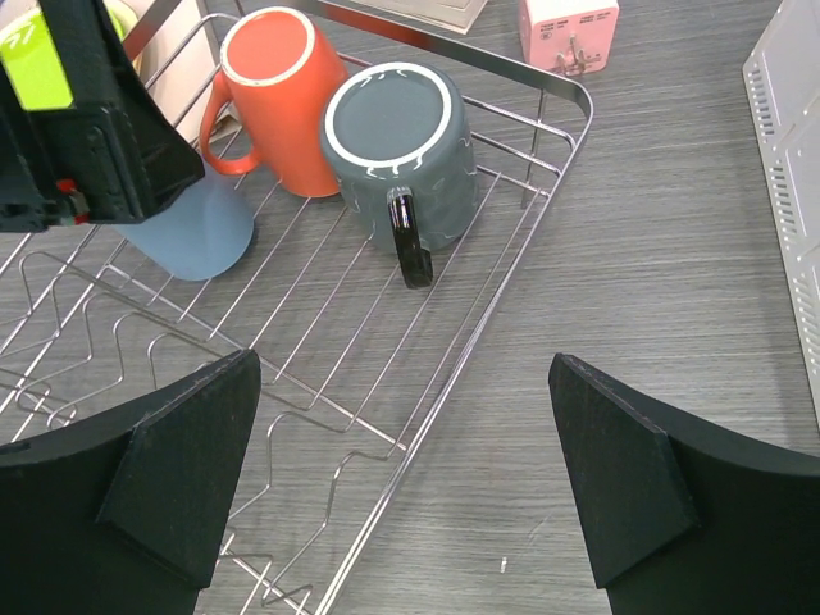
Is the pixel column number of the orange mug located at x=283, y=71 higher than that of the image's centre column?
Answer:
no
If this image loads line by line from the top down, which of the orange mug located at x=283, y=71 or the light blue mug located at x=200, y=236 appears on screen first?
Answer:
the orange mug
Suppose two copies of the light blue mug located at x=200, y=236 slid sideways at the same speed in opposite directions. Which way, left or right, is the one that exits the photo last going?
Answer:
right
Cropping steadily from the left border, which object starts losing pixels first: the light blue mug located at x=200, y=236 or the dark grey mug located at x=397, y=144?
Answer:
the light blue mug
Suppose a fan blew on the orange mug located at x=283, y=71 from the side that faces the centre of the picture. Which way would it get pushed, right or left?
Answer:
left
